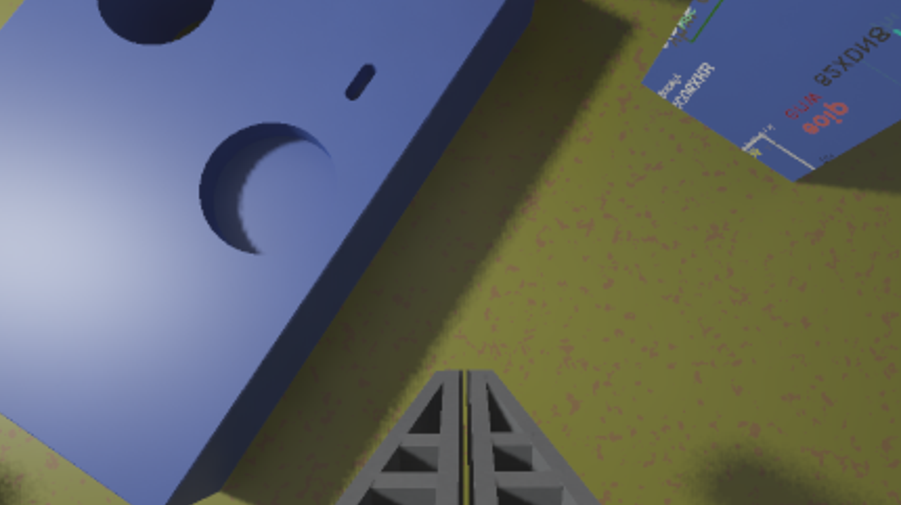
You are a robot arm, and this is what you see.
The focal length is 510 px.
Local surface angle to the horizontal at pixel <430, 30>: 0°
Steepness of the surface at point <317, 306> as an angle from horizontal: 90°
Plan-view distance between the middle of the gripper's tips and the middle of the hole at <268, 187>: 3 in
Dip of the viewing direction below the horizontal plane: 76°
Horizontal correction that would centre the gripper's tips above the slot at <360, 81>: 4 in
